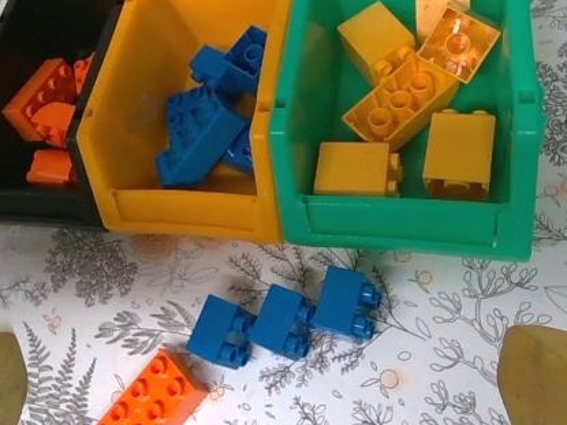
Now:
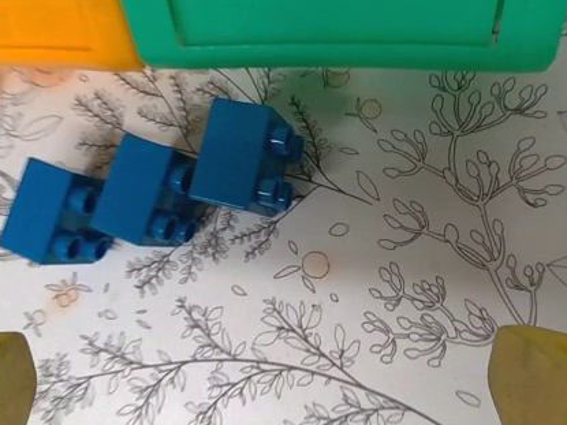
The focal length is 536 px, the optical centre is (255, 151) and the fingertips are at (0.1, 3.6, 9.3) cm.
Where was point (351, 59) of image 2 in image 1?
[412, 247]
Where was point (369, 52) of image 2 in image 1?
[422, 244]
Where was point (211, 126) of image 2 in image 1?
[326, 283]
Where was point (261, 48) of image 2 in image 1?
[357, 238]
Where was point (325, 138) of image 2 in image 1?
[395, 294]
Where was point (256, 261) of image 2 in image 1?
[348, 374]
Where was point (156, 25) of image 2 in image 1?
[297, 220]
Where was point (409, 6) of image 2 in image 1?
[445, 221]
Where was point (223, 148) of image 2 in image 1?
[333, 296]
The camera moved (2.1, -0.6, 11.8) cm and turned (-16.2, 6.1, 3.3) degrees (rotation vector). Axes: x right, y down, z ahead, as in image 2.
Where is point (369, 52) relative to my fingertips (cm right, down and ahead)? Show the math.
Same point in image 1: (422, 244)
Lens distortion: small
Without the rotation = (422, 244) rotated by (16.2, -6.1, -3.3) degrees = (361, 83)
Parallax in y = 83 - 52 = 31 px
Pixels from centre = 83 - 151 = -68 px
Depth = (focal length × move down - pixels from centre × move ahead) / parallax = (536 × (-0.6) - (-68) × 11.8) / 31 = (-321.6 - (-802.4)) / 31 = 480.8 / 31 = 15.5 cm
Right of the camera = (x - centre x) × depth / focal length = (369 - 255) × 15.5 / 536 = 3.3 cm
Down from the camera = (y - centre y) × depth / focal length = (52 - 151) × 15.5 / 536 = -2.9 cm
Offset = (right, down, depth) - fingertips = (3.3, -2.9, 15.5) - (0.1, 3.6, 9.3) = (3.2, -6.5, 6.2) cm
Is that point where the fingertips would close? no
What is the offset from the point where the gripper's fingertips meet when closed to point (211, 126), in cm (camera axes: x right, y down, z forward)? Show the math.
Same point in image 1: (326, 283)
Lens distortion: small
Without the rotation = (326, 283) rotated by (16.2, -6.1, -3.3) degrees = (270, 126)
Parallax in x = 270 - 211 = 59 px
Pixels from centre = 270 - 255 = 15 px
Depth = (focal length × move right - pixels from centre × move ahead) / parallax = (536 × 2.1 - 15 × 11.8) / 59 = (1125.6 - 177) / 59 = 948.6 / 59 = 16.1 cm
Right of the camera = (x - centre x) × depth / focal length = (211 - 255) × 16.1 / 536 = -1.3 cm
Down from the camera = (y - centre y) × depth / focal length = (126 - 151) × 16.1 / 536 = -0.8 cm
Offset = (right, down, depth) - fingertips = (-1.3, -0.8, 16.1) - (0.1, 3.6, 9.3) = (-1.4, -4.4, 6.8) cm
Is that point where the fingertips would close? no
